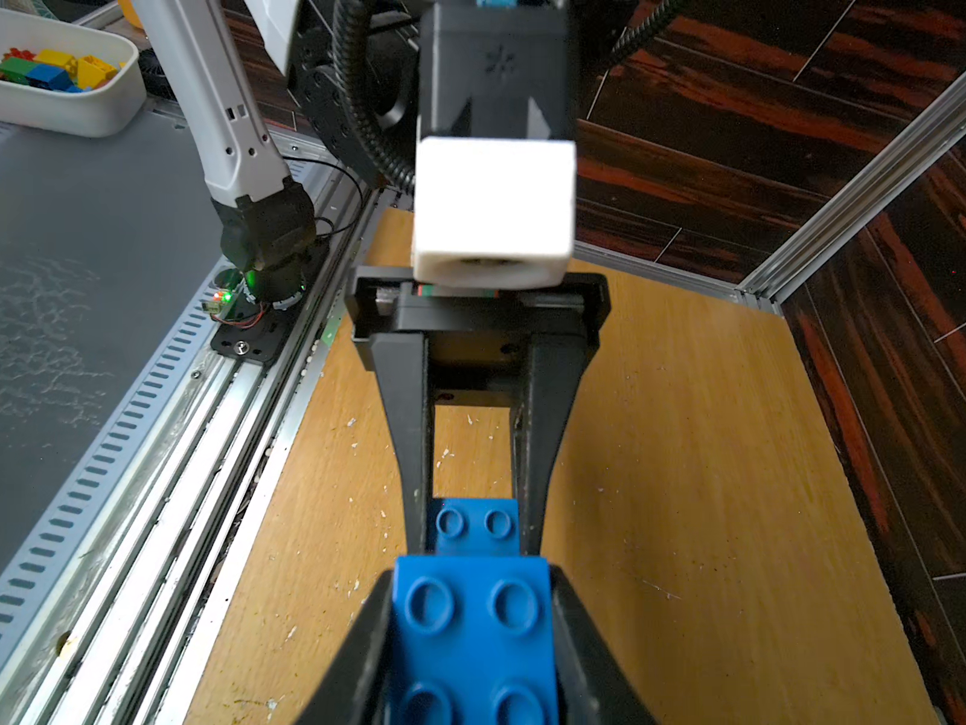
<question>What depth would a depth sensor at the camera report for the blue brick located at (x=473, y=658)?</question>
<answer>roughly 2.8 inches</answer>
